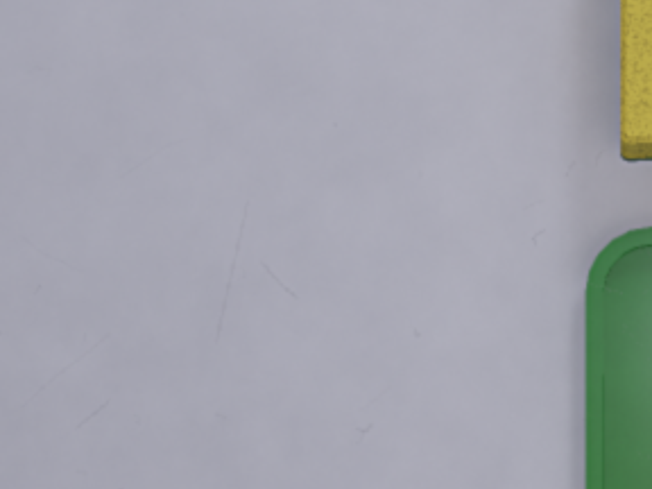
- 3D dist pixel (x=390, y=66) to pixel (x=30, y=46) (meters): 0.150
- 3D dist pixel (x=548, y=173) to pixel (x=361, y=23) (meters): 0.093
- 3D dist pixel (x=132, y=465) to pixel (x=616, y=406) (meters): 0.193
